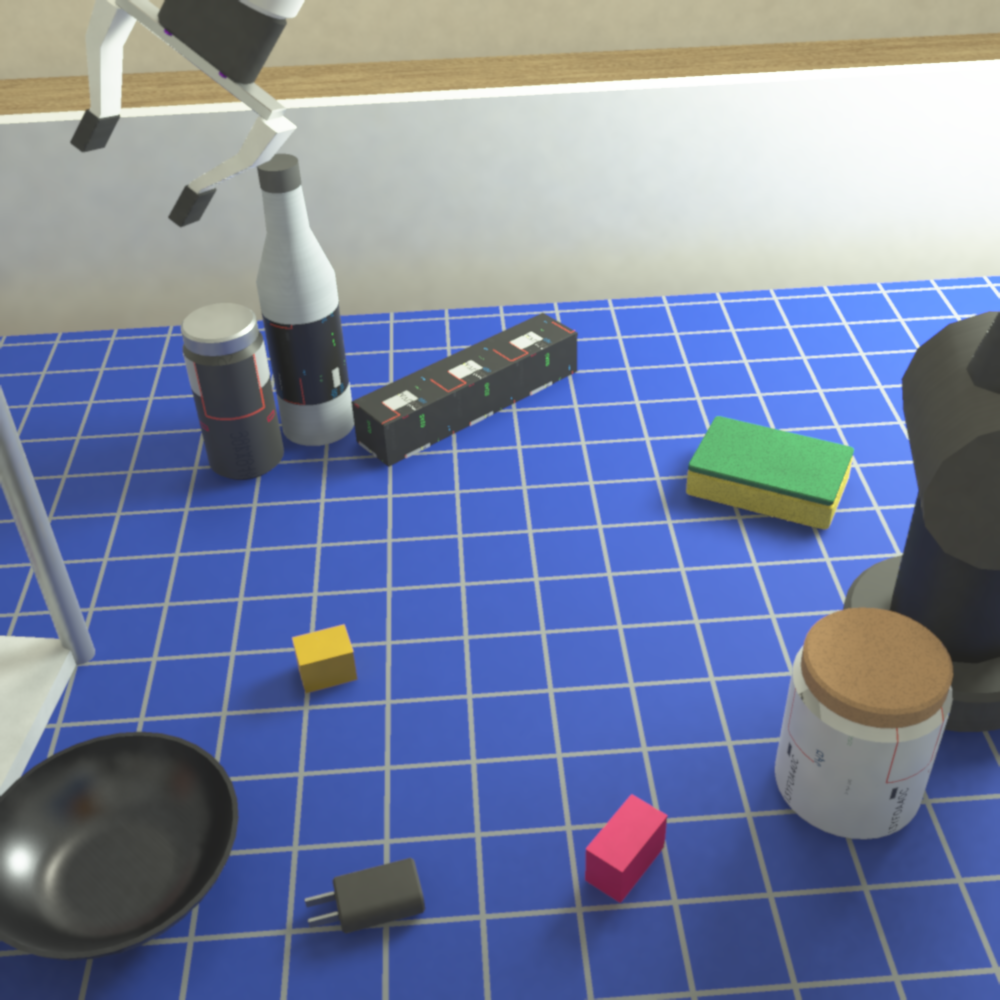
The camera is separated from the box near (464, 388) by ninety-six centimetres.
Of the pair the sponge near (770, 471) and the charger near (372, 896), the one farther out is the sponge.
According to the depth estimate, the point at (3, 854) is sixty-six centimetres from the camera.
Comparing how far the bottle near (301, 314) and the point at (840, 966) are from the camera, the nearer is the point at (840, 966).
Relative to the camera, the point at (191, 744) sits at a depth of sixty-nine centimetres.
